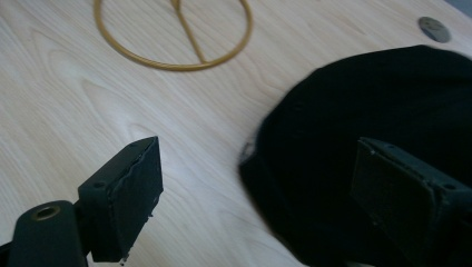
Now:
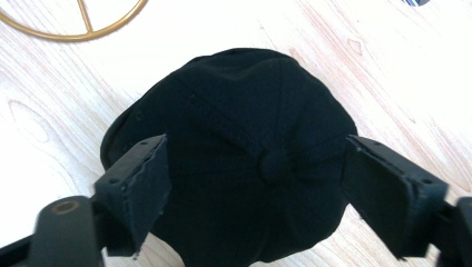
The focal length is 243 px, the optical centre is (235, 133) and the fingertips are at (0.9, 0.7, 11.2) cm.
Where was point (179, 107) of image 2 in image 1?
[373, 71]
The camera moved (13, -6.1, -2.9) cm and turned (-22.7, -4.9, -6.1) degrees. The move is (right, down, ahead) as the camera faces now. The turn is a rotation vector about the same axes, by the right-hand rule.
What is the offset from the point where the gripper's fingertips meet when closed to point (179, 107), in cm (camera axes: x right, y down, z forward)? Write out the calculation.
In image 1: (373, 71)
Lens distortion: small
Corrected for the turn = (373, 71) rotated by (22.7, 4.9, 6.1) degrees = (448, -36)
Shift in x = 448 − 179 = 269 px
Pixels from centre = 448 − 235 = 213 px
Depth = (focal length × move right − pixels from centre × move ahead) ÷ shift = (243 × 13 − 213 × (-2.9)) ÷ 269 = (3159 − (-617.7)) ÷ 269 = 3776.7 ÷ 269 = 14.0 cm
Right of the camera = (x − centre x) × depth ÷ focal length = (179 − 235) × 14.0 ÷ 243 = -3.2 cm
Down from the camera = (y − centre y) × depth ÷ focal length = (107 − 133) × 14.0 ÷ 243 = -1.5 cm
Offset = (right, down, depth) − fingertips = (-3.2, -1.5, 14.0) − (0.9, 0.7, 11.2) = (-4.1, -2.2, 2.8) cm
Between the fingers? no
